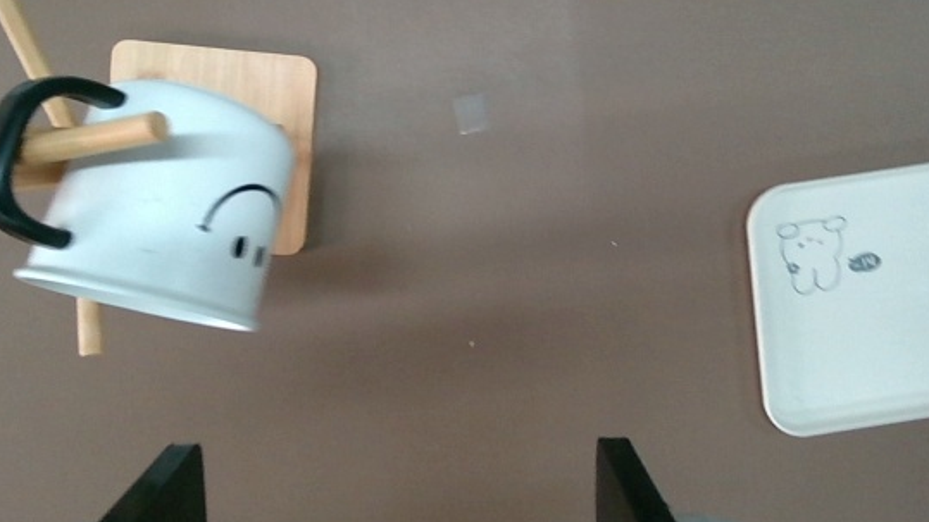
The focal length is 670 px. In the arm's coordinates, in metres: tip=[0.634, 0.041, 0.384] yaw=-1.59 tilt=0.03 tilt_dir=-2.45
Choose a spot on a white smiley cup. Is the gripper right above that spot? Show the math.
White smiley cup: at (166, 207)
Spot straight below the gripper: (425, 227)
Gap right in the picture ≈ -0.092 m
Gap up in the picture ≈ 0.053 m
Picture right, in the arm's axes = (cos(yaw), sin(yaw)) = (cos(-1.59), sin(-1.59)) = (-0.019, -1.000)
Picture up, in the arm's axes = (-sin(yaw), cos(yaw)) = (1.000, -0.019)
Move = gap right × picture right + gap up × picture up = -0.092 × (-0.019, -1.000) + 0.053 × (1.000, -0.019) = (0.055, 0.091) m
Target = tip + move = (0.634, 0.041) + (0.055, 0.091) = (0.689, 0.132) m
Distance to move = √(0.055² + 0.091²) = 0.106 m
Lined up (within 0.02 m)? 0.106 ≥ 0.02, so no
